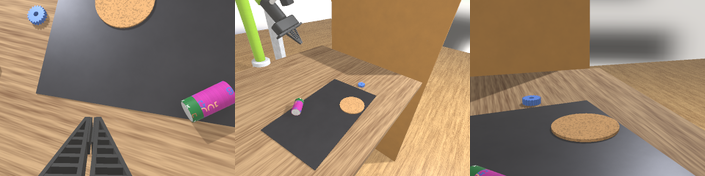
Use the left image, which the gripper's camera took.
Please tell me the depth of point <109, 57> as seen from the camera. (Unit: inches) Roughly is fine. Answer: I'd estimate 14 in.
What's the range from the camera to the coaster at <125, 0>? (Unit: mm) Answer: It's 370 mm away.
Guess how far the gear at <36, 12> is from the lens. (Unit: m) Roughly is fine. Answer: Close to 0.39 m.
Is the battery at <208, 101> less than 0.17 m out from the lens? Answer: No.
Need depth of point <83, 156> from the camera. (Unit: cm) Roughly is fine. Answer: 10 cm or so.
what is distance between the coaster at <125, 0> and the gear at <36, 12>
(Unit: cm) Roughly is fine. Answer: Looks like 16 cm.
